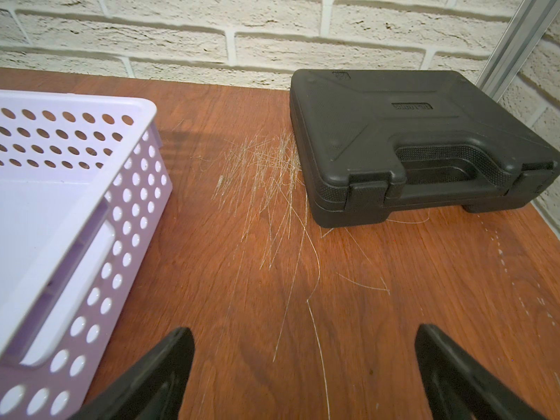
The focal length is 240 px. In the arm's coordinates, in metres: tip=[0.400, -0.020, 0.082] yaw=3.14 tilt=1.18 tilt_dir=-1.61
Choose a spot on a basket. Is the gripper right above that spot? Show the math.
Basket: at (42, 153)
Spot straight below the gripper: (298, 370)
Error right in the image: about -0.228 m
Error up in the image: about 0.141 m
Image right, in the arm's axes = (cos(yaw), sin(yaw)) = (cos(3.14), sin(3.14)) = (-1.000, 0.002)
Image up, in the arm's axes = (-sin(yaw), cos(yaw)) = (-0.002, -1.000)
Move = error right * image right + error up * image up = -0.228 * (-1.000, 0.002) + 0.141 * (-0.002, -1.000) = (0.228, -0.141) m
Target = tip + move = (0.400, -0.020) + (0.228, -0.141) = (0.628, -0.161) m
Distance to move = sqrt(0.228^2 + (-0.141)^2) = 0.268 m
Lined up (within 0.02 m)? 0.268 >= 0.02, so no
